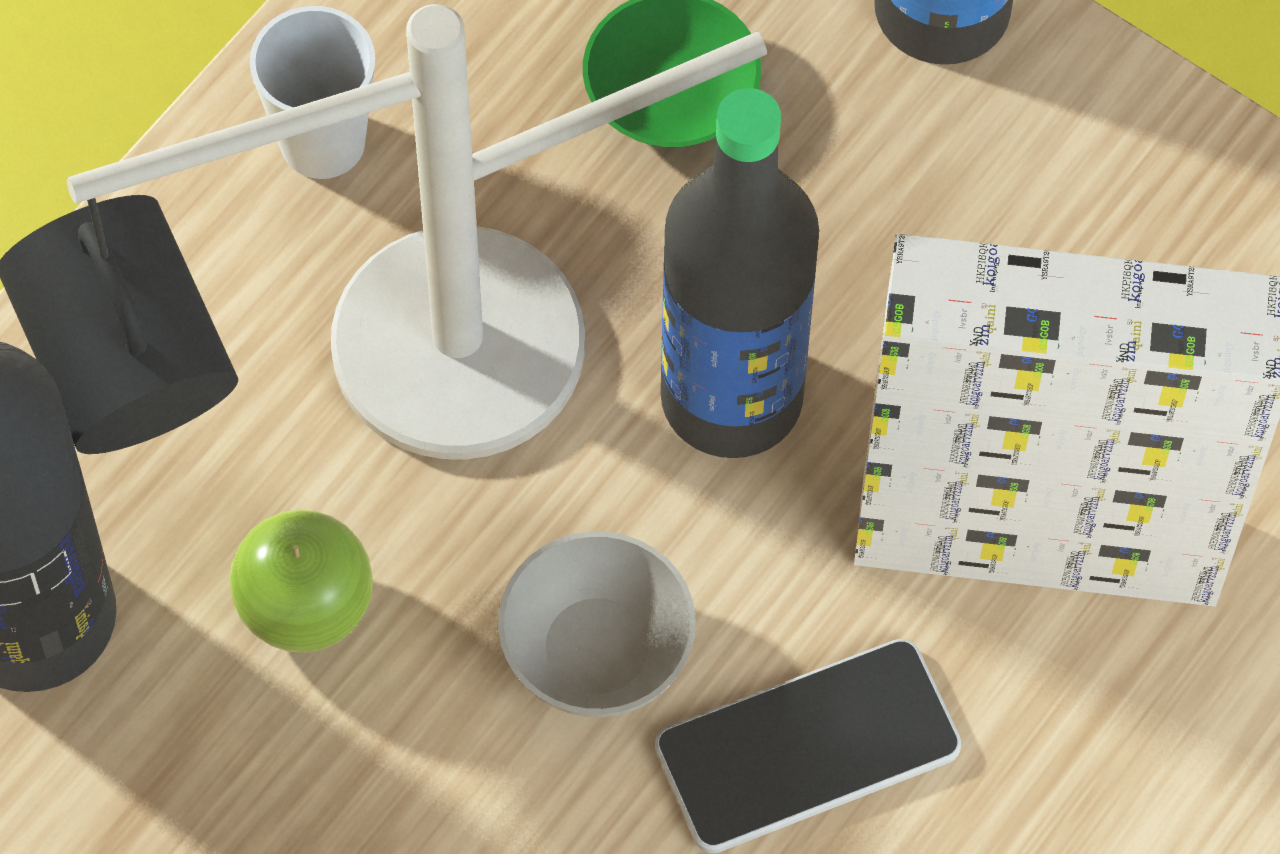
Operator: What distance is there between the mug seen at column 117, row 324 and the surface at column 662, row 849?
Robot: 0.39 m.
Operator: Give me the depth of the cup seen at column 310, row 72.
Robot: 2.30 m.
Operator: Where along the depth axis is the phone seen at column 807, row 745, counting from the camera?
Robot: 2.16 m.
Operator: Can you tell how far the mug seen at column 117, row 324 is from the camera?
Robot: 2.04 m.
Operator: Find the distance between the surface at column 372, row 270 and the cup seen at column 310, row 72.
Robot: 0.12 m.
